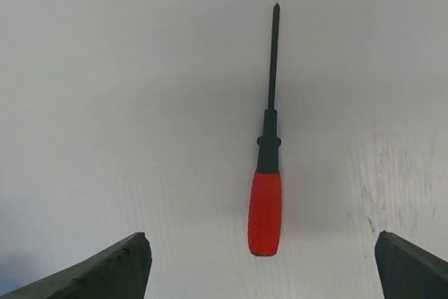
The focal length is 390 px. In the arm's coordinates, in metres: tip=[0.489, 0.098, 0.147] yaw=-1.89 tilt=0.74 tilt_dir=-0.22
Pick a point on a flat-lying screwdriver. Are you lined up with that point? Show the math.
Flat-lying screwdriver: at (265, 213)
Where the gripper would land, going straight down: (282, 192)
Gap right in the picture: about -0.011 m
Gap up in the picture: about -0.012 m
Picture right, in the arm's axes = (cos(yaw), sin(yaw)) = (cos(-1.89), sin(-1.89)) = (-0.314, -0.949)
Picture up, in the arm's axes = (-sin(yaw), cos(yaw)) = (0.949, -0.314)
Move = gap right * picture right + gap up * picture up = -0.011 * (-0.314, -0.949) + (-0.012) * (0.949, -0.314) = (-0.008, 0.014) m
Target = tip + move = (0.489, 0.098) + (-0.008, 0.014) = (0.481, 0.112) m
Distance to move = sqrt((-0.008)^2 + 0.014^2) = 0.016 m
Lined up (within 0.02 m)? 0.016 < 0.02, so yes
